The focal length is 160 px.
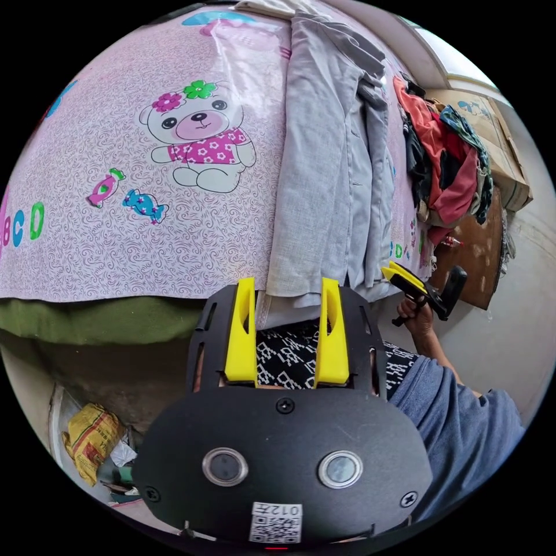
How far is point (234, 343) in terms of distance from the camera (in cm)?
7.4

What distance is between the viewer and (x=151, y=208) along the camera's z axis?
0.330 ft

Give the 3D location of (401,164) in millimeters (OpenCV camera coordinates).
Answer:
(329, -320, 295)

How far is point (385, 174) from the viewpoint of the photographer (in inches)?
8.10

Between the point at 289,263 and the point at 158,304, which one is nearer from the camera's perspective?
the point at 158,304

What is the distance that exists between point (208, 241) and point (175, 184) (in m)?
0.058

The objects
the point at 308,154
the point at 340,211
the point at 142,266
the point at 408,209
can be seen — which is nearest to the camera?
the point at 142,266

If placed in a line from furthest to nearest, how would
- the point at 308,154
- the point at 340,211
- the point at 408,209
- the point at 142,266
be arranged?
the point at 408,209 → the point at 340,211 → the point at 308,154 → the point at 142,266

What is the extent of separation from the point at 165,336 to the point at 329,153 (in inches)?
10.64

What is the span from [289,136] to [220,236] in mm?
131

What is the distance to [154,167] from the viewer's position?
8.9 centimetres

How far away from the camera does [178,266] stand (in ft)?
0.400

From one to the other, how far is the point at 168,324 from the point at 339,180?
0.823ft

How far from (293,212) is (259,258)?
0.058m

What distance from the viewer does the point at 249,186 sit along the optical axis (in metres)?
0.137

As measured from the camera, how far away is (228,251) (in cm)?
13.8

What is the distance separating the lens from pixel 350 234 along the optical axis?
197mm

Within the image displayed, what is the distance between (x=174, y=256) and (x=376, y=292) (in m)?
0.391

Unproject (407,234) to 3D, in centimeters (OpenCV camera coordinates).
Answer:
(39.1, -14.8, 39.5)

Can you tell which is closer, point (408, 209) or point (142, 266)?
point (142, 266)

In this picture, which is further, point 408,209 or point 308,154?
point 408,209

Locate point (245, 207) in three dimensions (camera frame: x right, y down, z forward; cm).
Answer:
(-3.2, -7.1, 14.0)

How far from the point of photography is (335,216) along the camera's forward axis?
181mm
